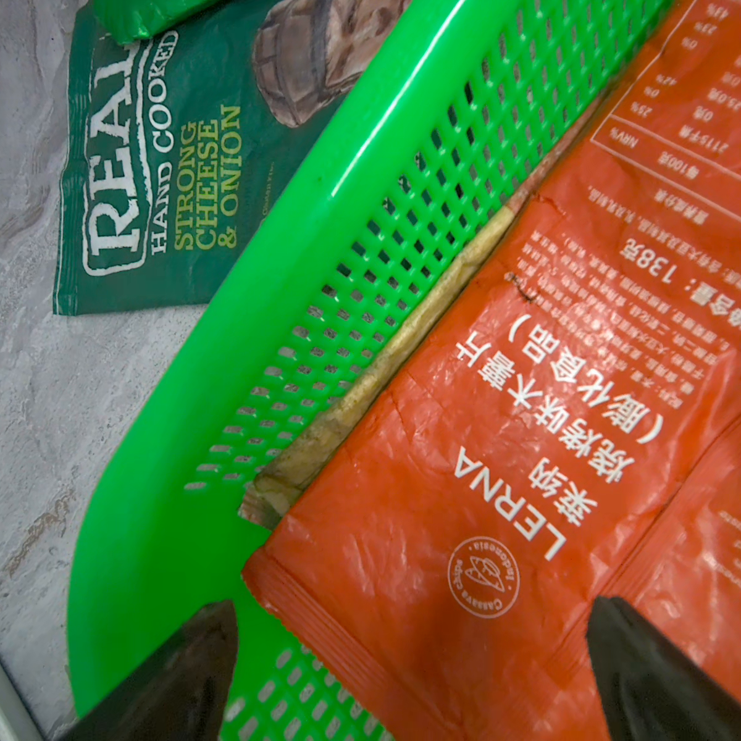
Facing the same way as the lens, would the green basket @ (482, 78) be off to your left or right? right
Is the left half of the image free of the part of the green basket @ (482, 78)? yes
